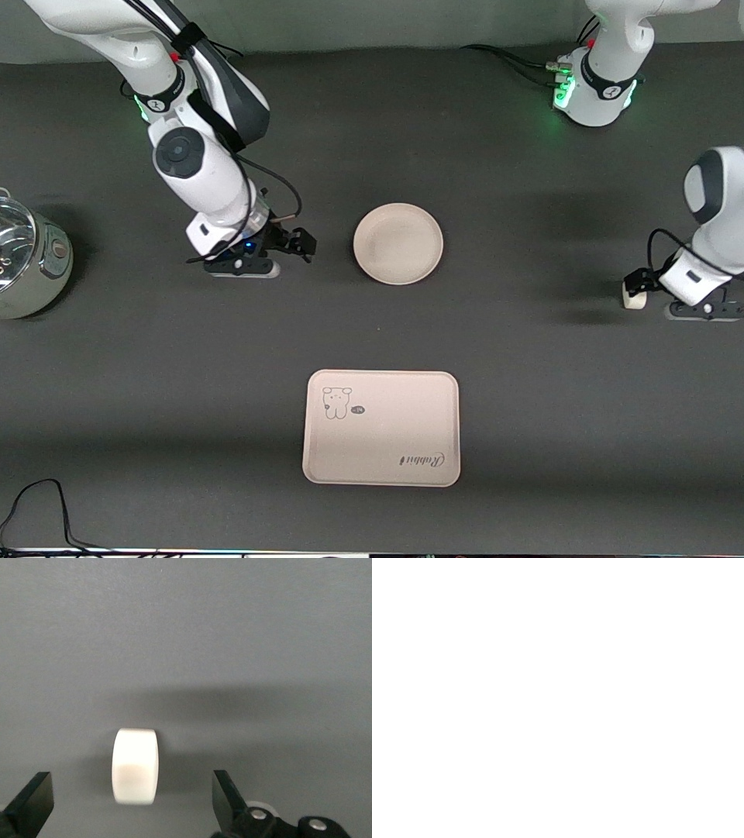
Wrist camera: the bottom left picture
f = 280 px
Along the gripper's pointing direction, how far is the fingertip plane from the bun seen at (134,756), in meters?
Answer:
About 0.054 meters.
